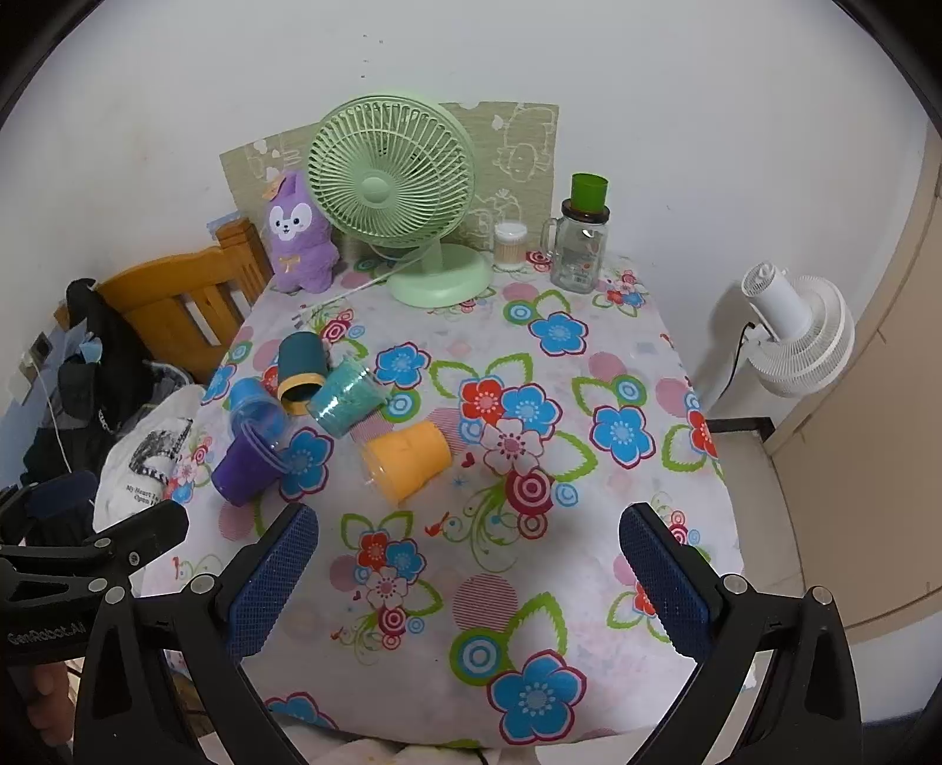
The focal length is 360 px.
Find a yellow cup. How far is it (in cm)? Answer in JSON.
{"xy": [400, 461], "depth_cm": 32.0}
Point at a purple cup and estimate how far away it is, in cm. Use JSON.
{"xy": [250, 466], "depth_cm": 32.6}
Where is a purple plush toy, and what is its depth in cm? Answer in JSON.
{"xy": [302, 253], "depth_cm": 53.1}
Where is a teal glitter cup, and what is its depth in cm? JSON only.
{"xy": [351, 391], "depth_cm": 37.5}
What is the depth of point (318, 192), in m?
0.384
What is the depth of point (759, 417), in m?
1.113
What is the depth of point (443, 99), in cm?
41.6
